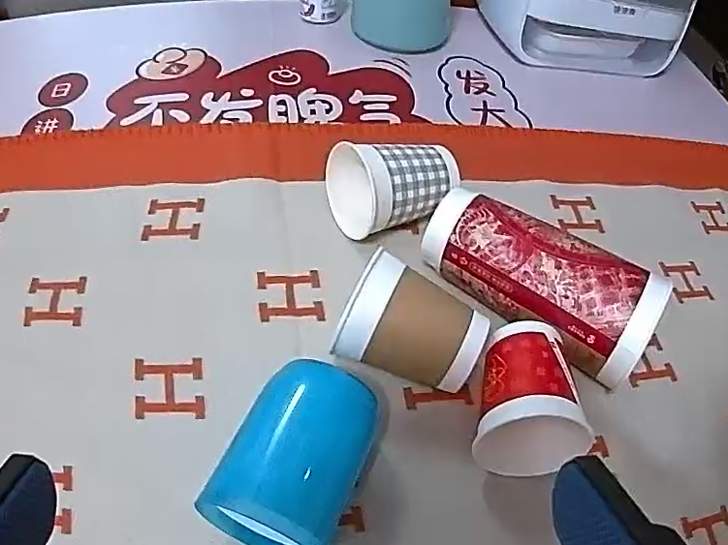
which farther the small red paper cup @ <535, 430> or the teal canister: The teal canister.
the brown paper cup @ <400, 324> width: 6.2 cm.
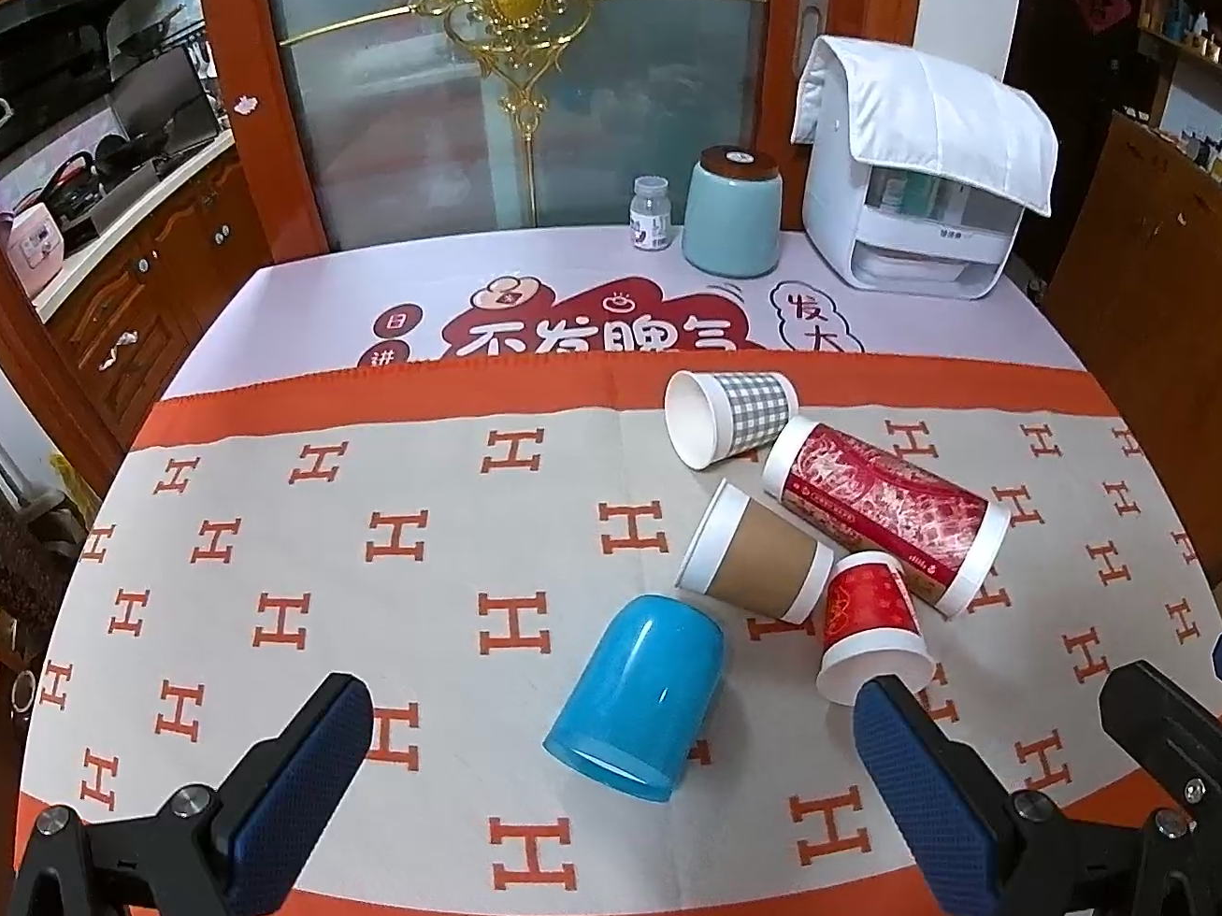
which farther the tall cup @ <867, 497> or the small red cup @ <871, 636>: The tall cup.
